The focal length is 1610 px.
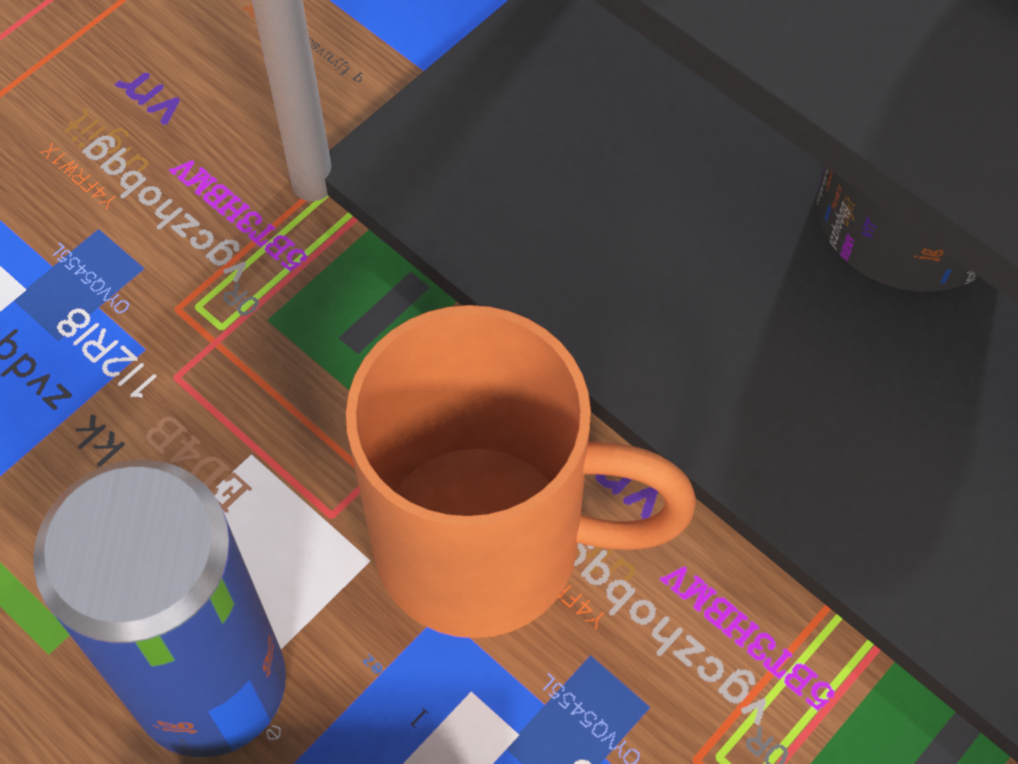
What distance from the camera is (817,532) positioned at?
0.567m

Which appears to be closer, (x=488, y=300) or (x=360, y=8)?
(x=488, y=300)

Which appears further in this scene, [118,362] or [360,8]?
[360,8]

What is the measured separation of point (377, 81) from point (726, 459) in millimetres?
223

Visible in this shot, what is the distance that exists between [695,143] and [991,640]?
0.225 m

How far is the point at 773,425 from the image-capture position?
0.586 metres

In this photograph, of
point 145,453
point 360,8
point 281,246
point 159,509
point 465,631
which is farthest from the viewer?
point 360,8

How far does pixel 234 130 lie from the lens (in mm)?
660

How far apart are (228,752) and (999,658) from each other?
26.3cm

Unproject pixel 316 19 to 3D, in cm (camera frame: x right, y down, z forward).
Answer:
(-8.2, -15.4, 68.6)

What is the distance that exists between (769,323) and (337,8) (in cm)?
23.6

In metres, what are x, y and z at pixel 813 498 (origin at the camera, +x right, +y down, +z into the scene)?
(0.109, 0.042, 0.573)

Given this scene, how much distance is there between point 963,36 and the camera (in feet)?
1.272

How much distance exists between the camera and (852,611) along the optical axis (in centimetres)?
55.4

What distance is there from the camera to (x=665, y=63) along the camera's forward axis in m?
0.661

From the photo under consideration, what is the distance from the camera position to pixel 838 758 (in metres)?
0.543

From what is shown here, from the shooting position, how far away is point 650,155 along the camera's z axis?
64.0 cm
